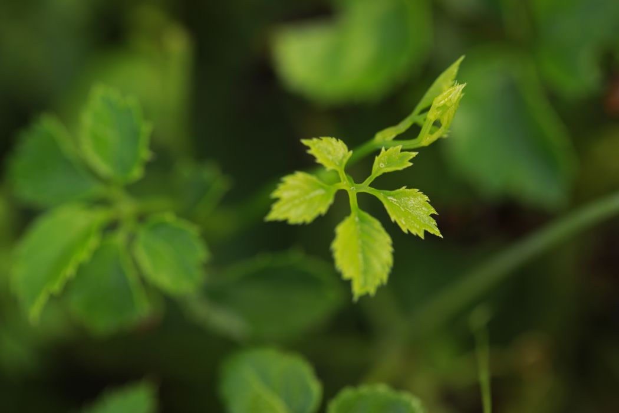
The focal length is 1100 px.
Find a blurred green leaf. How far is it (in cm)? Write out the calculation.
Pixel: (510, 134)
Opposite edges: (475, 53), (542, 206)
Span in the image = √((542 − 475)² + (206 − 53)²) = 167 px
True span ≈ 6.0 cm
Distance from the camera = focal length × true span / span in the image = 1100 × 6.0 / 167 = 39.5 cm
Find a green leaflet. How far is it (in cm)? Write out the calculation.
Pixel: (276, 295)
Opposite edges: (210, 301), (341, 289)
Span in the image = √((341 − 210)² + (301 − 289)²) = 132 px
True span ≈ 4.2 cm
Distance from the camera = focal length × true span / span in the image = 1100 × 4.2 / 132 = 35.0 cm
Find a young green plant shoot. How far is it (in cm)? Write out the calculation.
Pixel: (399, 204)
Opposite edges: (331, 249), (461, 58)
Span in the image = √((461 − 331)² + (249 − 58)²) = 231 px
True span ≈ 5.2 cm
Distance from the camera = focal length × true span / span in the image = 1100 × 5.2 / 231 = 24.8 cm
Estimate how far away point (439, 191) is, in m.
0.42
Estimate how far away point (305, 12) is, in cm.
45.5
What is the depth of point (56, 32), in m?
0.46
